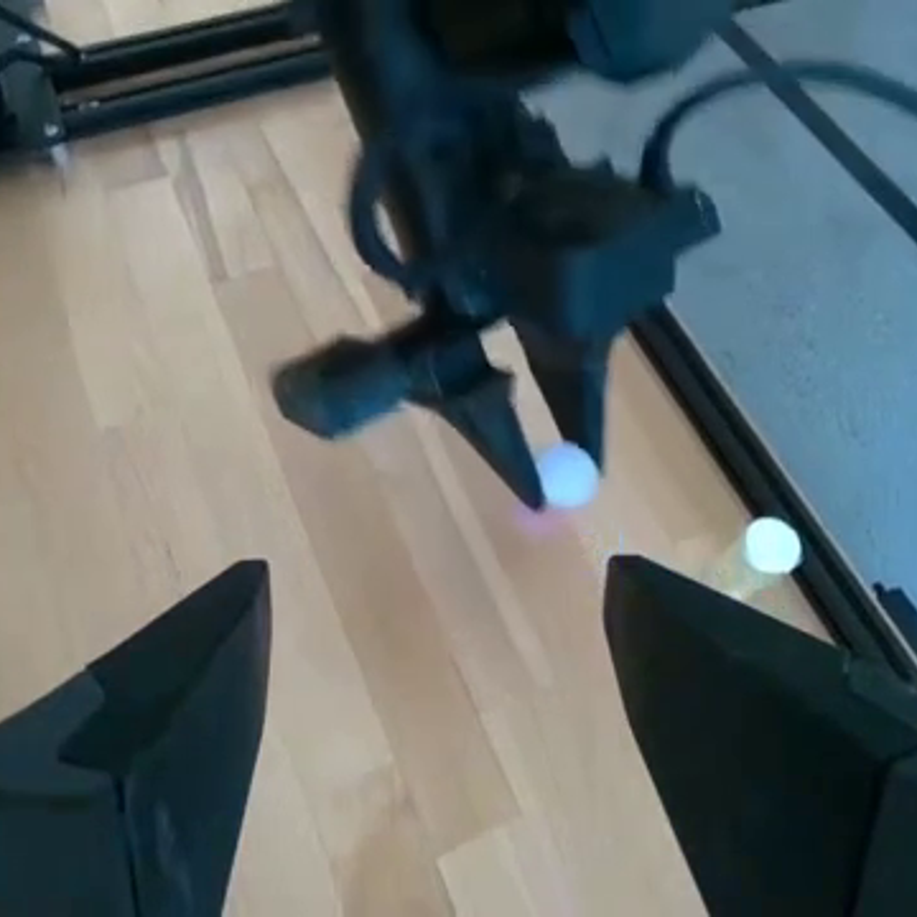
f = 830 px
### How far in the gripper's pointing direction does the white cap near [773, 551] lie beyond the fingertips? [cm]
approx. 26.1 cm

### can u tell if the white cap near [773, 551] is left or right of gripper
right

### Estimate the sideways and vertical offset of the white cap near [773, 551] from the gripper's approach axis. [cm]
right: 18.5 cm and down: 13.0 cm

